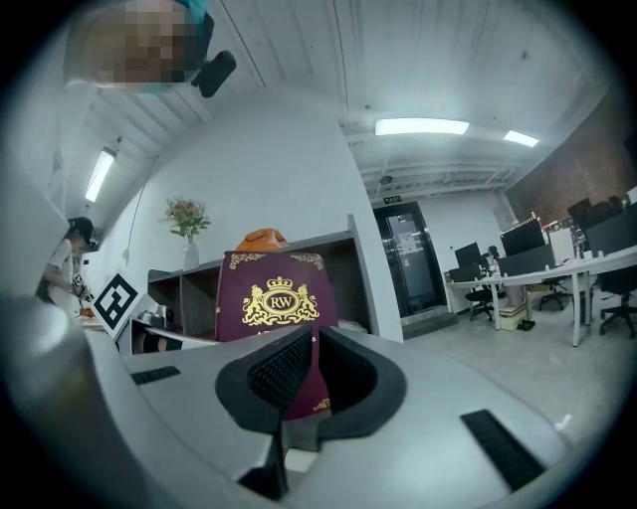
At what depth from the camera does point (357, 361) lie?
63 millimetres

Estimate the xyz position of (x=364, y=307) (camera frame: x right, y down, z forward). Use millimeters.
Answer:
(128, 154, 400)

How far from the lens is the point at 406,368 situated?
0.05 metres

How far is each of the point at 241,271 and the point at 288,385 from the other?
0.595 ft

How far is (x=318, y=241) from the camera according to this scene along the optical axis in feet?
1.21

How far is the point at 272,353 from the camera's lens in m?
0.06

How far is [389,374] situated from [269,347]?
0.193ft

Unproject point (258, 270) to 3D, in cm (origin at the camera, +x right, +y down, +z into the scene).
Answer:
(-9.4, 2.7, 22.0)

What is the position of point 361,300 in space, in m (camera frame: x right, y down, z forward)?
(0.120, 0.135, 0.407)

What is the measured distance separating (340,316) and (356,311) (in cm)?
4.8

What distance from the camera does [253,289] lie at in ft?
0.68

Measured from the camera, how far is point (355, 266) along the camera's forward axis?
430mm

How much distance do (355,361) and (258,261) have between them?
202 mm

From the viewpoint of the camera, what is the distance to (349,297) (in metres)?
0.42

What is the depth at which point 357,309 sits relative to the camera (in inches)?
15.91

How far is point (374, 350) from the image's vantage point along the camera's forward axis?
0.07 m
